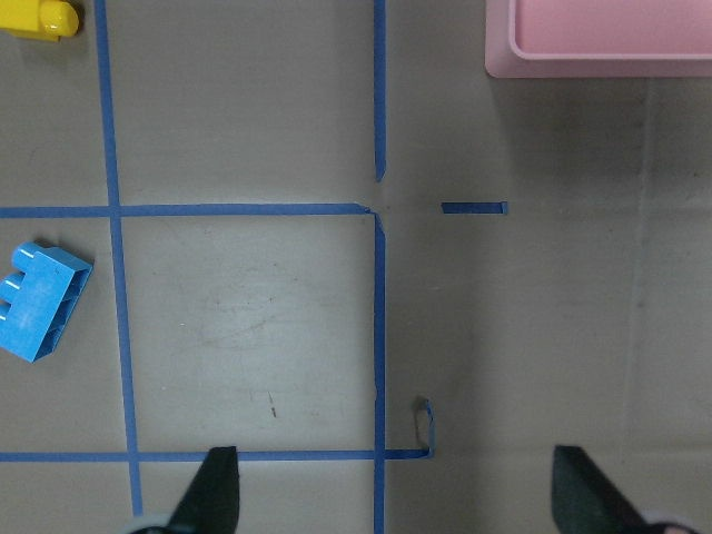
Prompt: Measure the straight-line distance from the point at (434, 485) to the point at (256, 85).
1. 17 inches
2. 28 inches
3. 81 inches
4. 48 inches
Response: 1

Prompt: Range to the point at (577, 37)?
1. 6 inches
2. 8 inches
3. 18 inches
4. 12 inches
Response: 3

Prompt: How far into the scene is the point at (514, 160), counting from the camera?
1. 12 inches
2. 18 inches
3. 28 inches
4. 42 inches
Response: 2

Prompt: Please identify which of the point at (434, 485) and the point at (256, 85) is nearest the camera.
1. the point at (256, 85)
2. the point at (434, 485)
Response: 1

